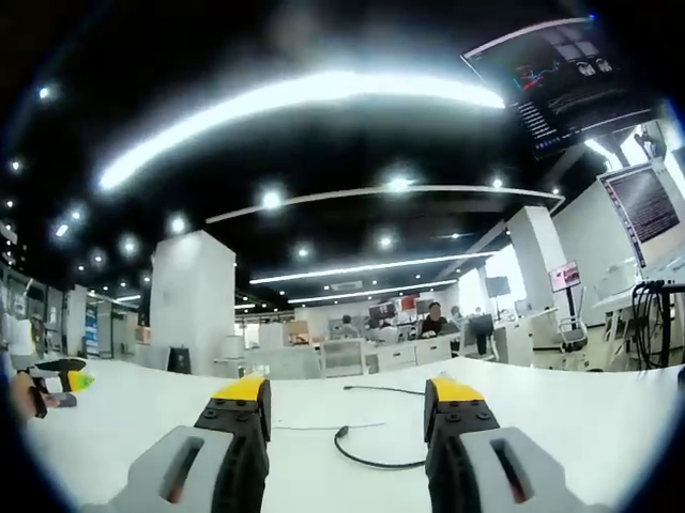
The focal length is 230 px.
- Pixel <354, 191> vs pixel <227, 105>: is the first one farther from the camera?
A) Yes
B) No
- A) Yes
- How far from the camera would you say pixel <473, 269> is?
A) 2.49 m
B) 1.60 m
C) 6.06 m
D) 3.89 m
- C) 6.06 m
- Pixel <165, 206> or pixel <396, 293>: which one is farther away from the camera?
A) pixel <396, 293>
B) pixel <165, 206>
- A) pixel <396, 293>
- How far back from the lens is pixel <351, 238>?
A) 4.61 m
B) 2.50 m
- A) 4.61 m
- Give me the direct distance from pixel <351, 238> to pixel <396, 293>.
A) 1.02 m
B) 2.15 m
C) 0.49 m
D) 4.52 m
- B) 2.15 m
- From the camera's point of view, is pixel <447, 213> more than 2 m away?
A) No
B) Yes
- B) Yes
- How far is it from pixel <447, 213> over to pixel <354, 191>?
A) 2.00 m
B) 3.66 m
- A) 2.00 m
